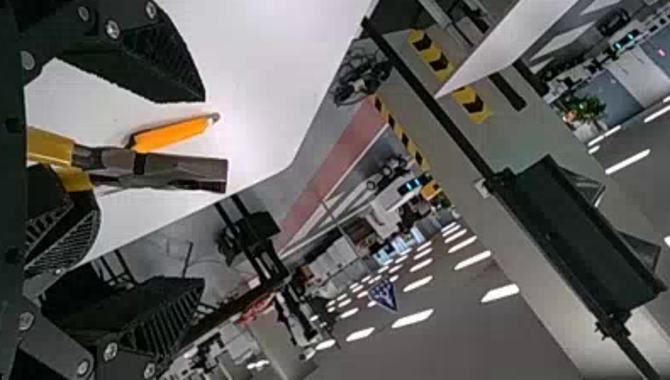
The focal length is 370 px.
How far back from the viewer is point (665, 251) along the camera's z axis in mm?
2460

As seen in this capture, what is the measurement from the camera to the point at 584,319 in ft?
7.997

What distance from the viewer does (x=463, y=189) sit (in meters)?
2.742

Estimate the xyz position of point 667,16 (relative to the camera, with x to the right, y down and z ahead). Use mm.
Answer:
(8730, -4576, 9625)

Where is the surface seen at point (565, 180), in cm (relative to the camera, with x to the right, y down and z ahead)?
(100.5, -4.1, 159.5)

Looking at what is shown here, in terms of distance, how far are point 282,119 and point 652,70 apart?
45.981ft

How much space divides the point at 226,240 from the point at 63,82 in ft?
11.668

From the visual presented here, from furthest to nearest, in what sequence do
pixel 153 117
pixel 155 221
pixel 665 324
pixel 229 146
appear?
pixel 665 324 → pixel 155 221 → pixel 229 146 → pixel 153 117

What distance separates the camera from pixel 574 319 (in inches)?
97.94

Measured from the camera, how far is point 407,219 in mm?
10166

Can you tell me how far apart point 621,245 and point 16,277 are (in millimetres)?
1935

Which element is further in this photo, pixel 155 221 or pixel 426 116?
pixel 426 116

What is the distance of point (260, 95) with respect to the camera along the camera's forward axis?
0.613 metres

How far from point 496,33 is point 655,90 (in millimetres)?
13397

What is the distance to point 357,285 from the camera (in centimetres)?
916.4

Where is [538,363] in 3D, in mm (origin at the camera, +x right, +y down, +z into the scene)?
(1766, 1512, 3168)

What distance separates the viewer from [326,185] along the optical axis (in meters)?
5.409

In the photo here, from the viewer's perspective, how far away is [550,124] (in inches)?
102.58

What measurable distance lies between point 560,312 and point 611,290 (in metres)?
1.121

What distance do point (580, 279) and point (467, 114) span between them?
1289 mm

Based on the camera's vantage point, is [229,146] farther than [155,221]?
No

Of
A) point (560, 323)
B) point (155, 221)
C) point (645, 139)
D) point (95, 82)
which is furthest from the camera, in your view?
point (645, 139)

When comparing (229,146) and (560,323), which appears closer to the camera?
(229,146)
